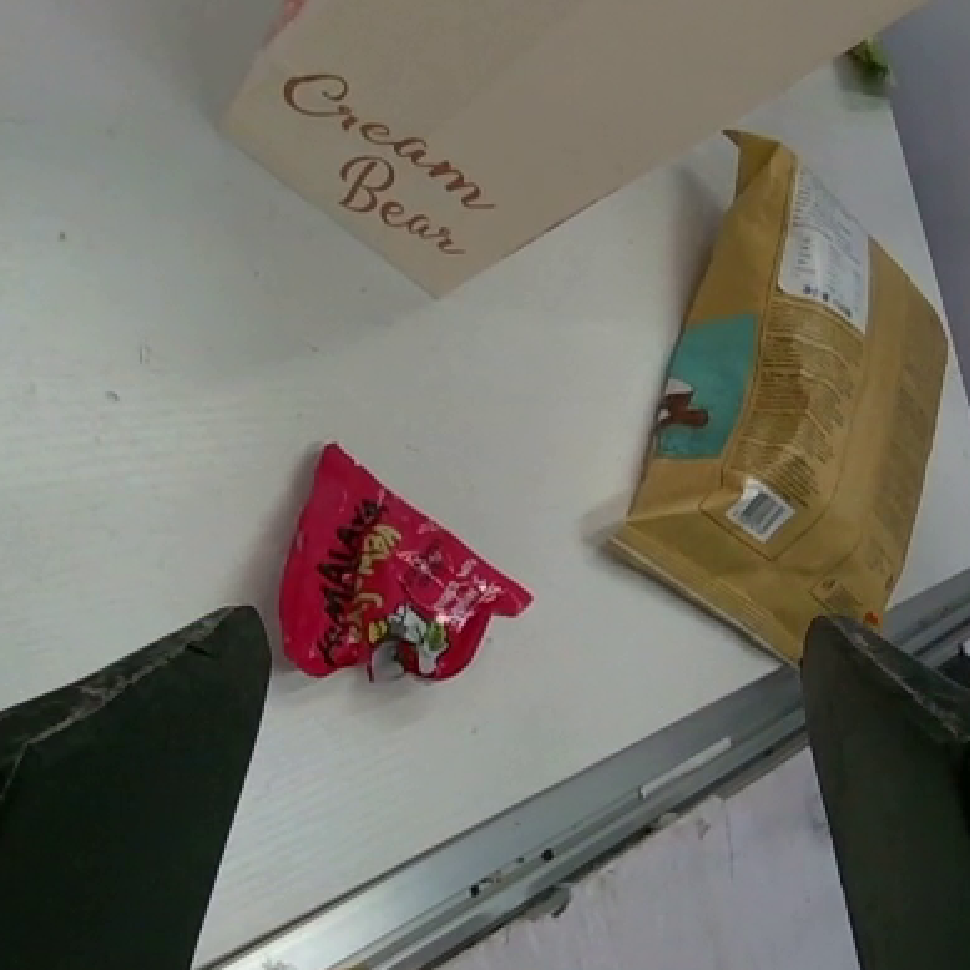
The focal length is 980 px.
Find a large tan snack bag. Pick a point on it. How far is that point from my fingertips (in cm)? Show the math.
Where the fingertips would meet: pixel (529, 633), depth ≈ 14.9 cm
Large tan snack bag: pixel (799, 412), depth ≈ 47.8 cm
Forward = object depth − fingertip depth = 47.8 − 14.9 = 32.9 cm
Right of the fingertips ≈ 12.0 cm
Down from the fingertips ≈ -7.1 cm
Straight-line distance = √(forward² + right² + down²) = √(32.9² + 12.0² + (-7.1)²) = 35.7 cm
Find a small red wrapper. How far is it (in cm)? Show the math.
Pixel: (382, 594)
Edges: (291, 537), (462, 667)
Size in pixels = √((462 − 291)² + (667 − 537)²) = 215 px
Physical size ≈ 7.9 cm
Depth = focal length × physical size ÷ size in pixels = 980 × 7.9 ÷ 215 = 36.0 cm
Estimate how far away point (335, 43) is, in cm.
31.4
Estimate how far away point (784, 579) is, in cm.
50.8
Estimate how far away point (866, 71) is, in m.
0.761
